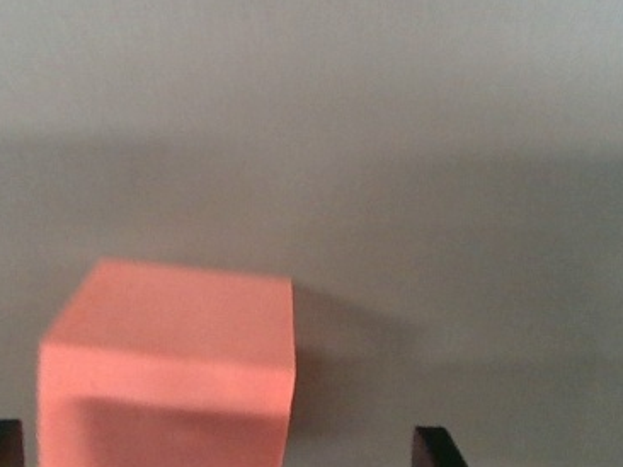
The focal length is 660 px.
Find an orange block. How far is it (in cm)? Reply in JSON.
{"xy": [165, 408], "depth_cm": 15.5}
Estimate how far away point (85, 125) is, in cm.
19.7
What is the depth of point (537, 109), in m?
0.192
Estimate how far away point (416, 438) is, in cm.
14.6
